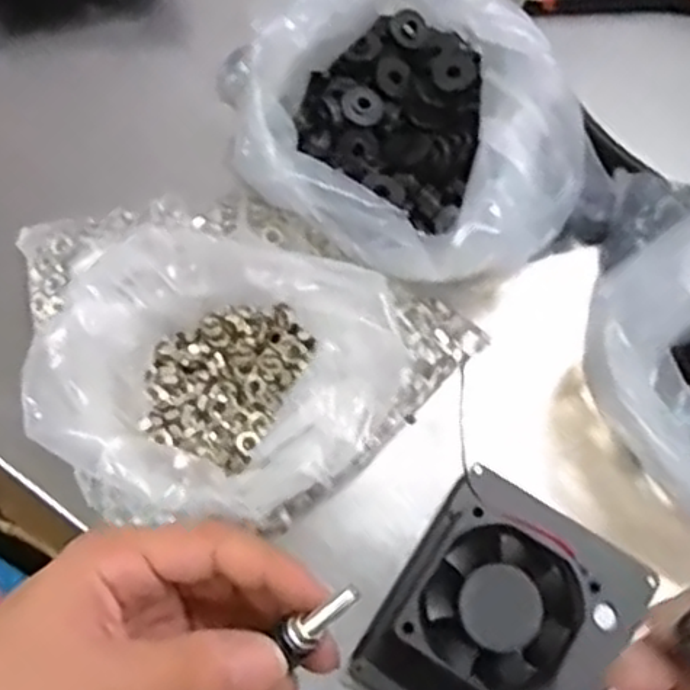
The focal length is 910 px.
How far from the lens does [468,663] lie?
1.080 feet

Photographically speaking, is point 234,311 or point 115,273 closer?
point 115,273

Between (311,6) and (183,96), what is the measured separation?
14.4 cm

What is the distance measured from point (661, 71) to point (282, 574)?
33.7 centimetres

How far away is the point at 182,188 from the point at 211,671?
0.30 meters

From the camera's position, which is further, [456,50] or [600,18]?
[600,18]

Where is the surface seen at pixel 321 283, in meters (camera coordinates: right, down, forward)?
(-0.009, -0.023, 0.343)

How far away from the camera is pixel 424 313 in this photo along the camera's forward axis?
0.39m

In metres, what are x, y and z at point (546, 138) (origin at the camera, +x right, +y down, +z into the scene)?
(0.083, -0.085, 0.384)

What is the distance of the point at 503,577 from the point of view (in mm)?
340

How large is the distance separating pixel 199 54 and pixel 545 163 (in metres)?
0.21

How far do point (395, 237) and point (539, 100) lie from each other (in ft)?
0.28

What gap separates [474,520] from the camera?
1.114 feet

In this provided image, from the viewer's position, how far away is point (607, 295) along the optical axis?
1.161ft

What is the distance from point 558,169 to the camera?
1.262 ft

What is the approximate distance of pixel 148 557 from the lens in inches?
11.57

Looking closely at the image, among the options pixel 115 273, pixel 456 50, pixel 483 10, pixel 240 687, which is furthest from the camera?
pixel 456 50

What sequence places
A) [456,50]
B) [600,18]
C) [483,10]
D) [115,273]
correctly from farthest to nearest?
[600,18], [456,50], [483,10], [115,273]

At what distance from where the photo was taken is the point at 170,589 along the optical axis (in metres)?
0.31

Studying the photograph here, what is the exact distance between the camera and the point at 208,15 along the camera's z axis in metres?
0.49

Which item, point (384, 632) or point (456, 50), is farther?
point (456, 50)

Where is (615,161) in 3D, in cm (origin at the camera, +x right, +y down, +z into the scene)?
(12.2, -8.2, 42.1)
